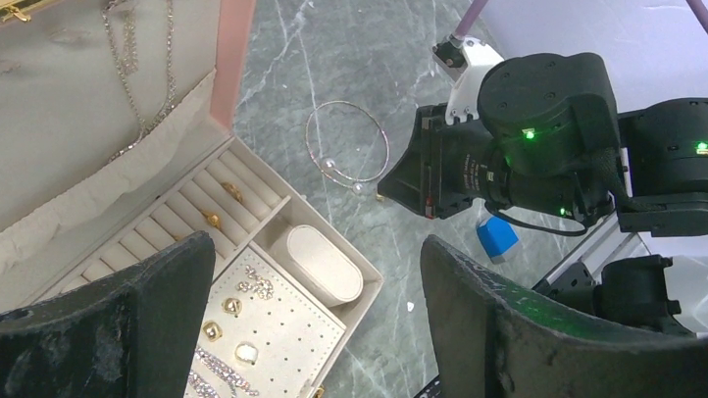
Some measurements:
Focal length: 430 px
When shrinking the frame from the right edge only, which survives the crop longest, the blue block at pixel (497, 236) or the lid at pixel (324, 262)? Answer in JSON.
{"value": "the lid"}
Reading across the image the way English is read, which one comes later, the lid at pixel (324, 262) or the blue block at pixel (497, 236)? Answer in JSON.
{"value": "the blue block"}
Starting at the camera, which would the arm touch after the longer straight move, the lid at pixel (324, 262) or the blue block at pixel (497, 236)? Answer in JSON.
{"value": "the blue block"}
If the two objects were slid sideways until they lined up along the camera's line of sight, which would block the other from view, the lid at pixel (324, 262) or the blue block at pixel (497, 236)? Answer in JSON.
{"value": "the lid"}
